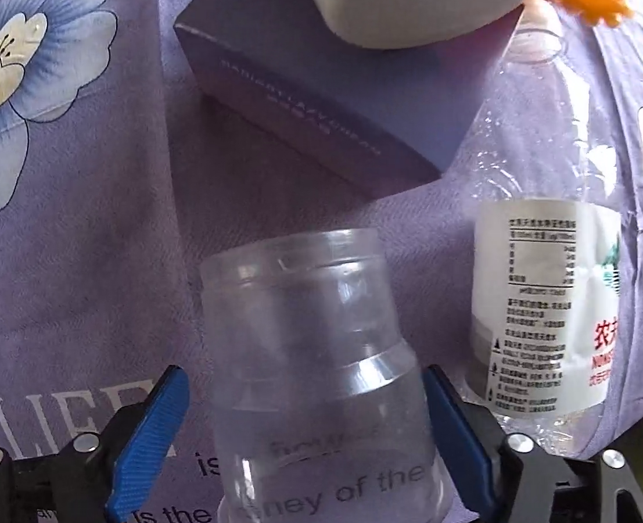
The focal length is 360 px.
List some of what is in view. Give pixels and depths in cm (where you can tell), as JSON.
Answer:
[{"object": "purple box", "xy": [318, 97], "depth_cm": 7.5}, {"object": "clear plastic cup", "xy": [318, 393]}, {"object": "clear water bottle", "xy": [545, 260]}]

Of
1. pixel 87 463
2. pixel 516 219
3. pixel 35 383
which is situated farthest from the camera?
pixel 35 383

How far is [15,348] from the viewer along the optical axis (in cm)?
11.3

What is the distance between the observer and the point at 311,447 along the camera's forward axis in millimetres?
75

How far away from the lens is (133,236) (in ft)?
0.392

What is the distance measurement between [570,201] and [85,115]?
17.3 centimetres

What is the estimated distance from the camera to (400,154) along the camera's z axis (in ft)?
0.267

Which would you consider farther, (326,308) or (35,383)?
(35,383)

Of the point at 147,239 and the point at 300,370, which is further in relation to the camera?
the point at 147,239

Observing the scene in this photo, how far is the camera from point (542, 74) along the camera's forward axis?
0.458 ft

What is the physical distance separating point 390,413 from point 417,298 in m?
0.064

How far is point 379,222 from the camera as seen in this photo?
133 millimetres

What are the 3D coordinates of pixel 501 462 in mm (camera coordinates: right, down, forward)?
(43, 46, 66)

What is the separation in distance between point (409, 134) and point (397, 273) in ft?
0.225

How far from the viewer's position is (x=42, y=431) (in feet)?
0.385

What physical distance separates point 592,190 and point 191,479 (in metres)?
0.246

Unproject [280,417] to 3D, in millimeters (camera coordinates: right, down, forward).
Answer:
(-9, 35, 76)

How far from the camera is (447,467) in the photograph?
8.3cm
